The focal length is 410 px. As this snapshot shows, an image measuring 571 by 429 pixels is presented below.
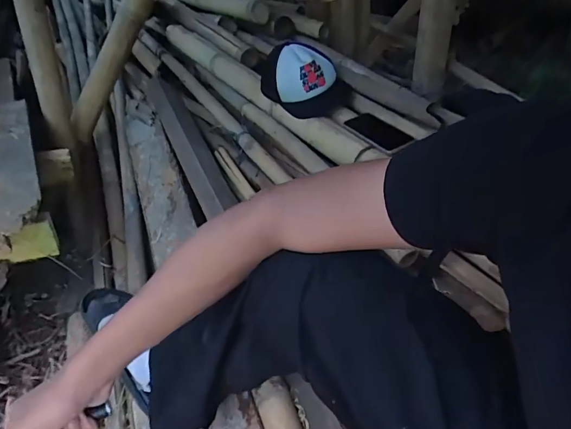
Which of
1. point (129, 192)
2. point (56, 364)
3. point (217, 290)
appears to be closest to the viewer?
point (217, 290)

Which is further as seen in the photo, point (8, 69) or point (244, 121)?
point (8, 69)

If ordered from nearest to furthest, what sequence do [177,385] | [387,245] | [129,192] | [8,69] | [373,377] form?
[387,245]
[373,377]
[177,385]
[129,192]
[8,69]

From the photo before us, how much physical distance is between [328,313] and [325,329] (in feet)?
0.049

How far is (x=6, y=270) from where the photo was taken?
0.707 m

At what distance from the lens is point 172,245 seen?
0.883 meters

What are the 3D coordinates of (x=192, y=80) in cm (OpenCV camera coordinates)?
(-29.3, -42.1, 128.9)

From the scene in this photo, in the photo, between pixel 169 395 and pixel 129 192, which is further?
pixel 129 192

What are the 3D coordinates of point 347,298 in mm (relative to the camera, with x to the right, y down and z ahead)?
(53, 71, 346)

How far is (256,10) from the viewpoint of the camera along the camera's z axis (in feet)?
4.119

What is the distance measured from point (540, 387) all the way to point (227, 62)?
119.6 centimetres

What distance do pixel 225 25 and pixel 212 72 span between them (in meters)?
0.184

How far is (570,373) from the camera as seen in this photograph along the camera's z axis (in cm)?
21.8

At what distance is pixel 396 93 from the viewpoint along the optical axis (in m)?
0.930

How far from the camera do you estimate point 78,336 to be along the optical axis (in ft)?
2.993

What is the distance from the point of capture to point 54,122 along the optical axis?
105.2cm

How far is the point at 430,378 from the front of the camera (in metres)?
0.350

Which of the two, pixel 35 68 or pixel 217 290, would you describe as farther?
pixel 35 68

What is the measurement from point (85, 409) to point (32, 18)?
3.077ft

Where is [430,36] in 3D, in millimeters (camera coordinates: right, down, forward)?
(350, -430, 988)

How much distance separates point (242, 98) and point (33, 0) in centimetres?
54.0

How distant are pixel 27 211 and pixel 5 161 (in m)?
0.190

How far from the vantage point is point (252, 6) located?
124.4 cm
